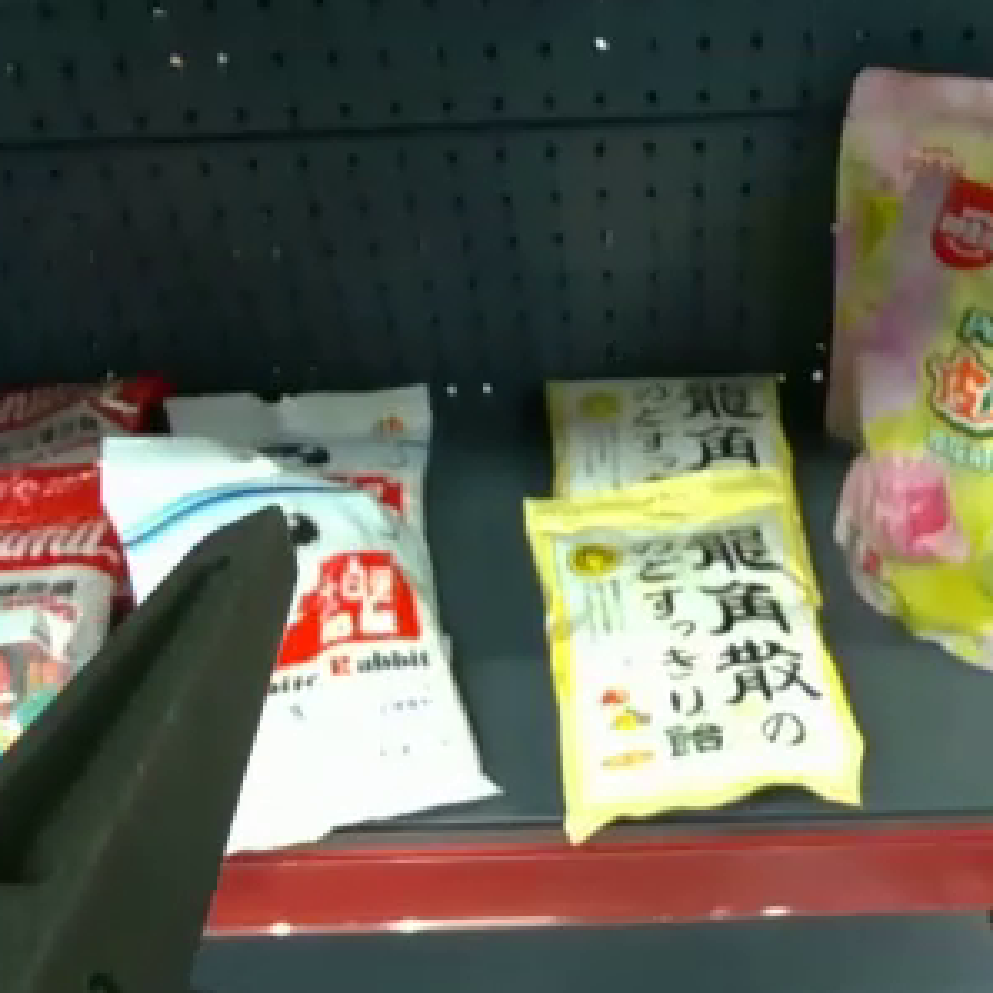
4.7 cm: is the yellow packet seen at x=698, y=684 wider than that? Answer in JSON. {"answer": true}
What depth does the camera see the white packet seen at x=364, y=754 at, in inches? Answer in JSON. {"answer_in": 16.6}
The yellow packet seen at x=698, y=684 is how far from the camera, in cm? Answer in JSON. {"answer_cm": 45.8}
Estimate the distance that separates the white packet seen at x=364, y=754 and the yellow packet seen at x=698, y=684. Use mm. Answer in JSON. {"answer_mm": 137}
